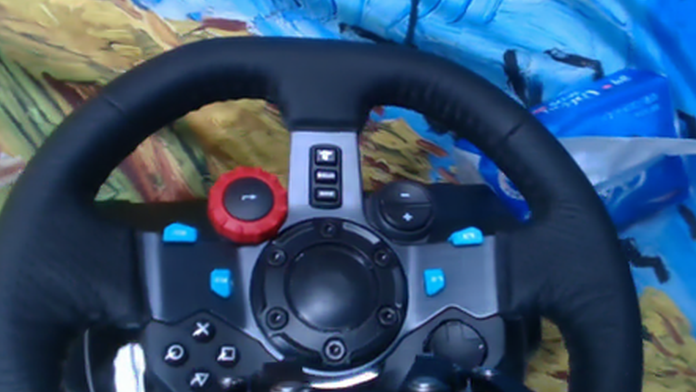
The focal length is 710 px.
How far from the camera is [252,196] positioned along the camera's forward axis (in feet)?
1.028

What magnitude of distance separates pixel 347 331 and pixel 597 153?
0.693ft

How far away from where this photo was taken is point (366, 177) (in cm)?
47.0

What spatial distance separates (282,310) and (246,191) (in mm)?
55

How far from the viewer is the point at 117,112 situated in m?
0.313

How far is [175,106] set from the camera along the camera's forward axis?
0.331 meters

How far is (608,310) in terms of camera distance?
30.5 centimetres

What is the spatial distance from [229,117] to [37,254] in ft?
0.560

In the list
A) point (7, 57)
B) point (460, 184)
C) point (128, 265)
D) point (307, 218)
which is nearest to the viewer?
point (128, 265)

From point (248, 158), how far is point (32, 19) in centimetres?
14.1

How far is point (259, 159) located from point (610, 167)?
0.217 meters

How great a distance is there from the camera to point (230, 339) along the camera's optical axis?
0.963ft

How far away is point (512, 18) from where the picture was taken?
1.498 feet

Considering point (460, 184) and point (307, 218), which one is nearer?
point (307, 218)

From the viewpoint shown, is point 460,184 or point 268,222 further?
point 460,184

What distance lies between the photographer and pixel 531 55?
0.463m

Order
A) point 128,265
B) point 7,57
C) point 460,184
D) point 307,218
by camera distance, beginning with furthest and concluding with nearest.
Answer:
point 460,184
point 7,57
point 307,218
point 128,265

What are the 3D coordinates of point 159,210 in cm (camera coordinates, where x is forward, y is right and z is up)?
(34.7, -9.1, -0.7)

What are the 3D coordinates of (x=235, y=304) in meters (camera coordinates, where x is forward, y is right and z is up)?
(0.299, -0.047, -0.045)

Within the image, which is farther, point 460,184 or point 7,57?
point 460,184

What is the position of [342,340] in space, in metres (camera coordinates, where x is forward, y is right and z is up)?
(0.297, -0.002, -0.060)

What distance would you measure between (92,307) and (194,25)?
0.198 metres

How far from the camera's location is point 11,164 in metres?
0.417
